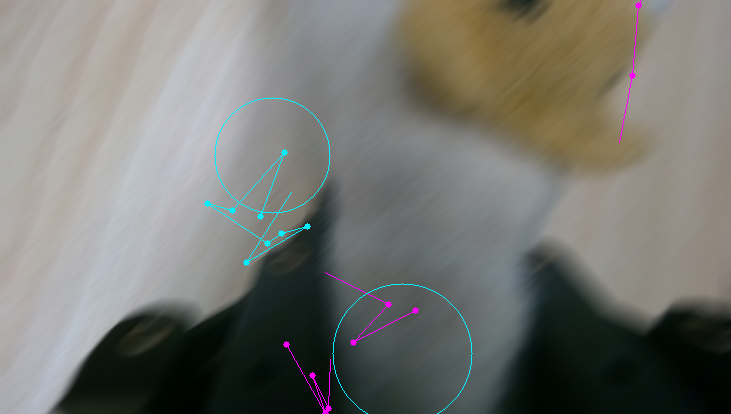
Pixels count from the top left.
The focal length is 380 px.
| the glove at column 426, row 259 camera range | 2.5 in |
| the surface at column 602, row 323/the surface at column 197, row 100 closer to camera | the surface at column 602, row 323 |
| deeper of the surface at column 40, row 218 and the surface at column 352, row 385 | the surface at column 40, row 218 |
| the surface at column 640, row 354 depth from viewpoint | 2.1 in |
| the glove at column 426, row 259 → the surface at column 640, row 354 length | 1.3 in |
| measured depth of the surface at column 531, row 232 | 2.6 in |
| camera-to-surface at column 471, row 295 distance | 2.4 in |
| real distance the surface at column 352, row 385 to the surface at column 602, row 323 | 1.7 in |
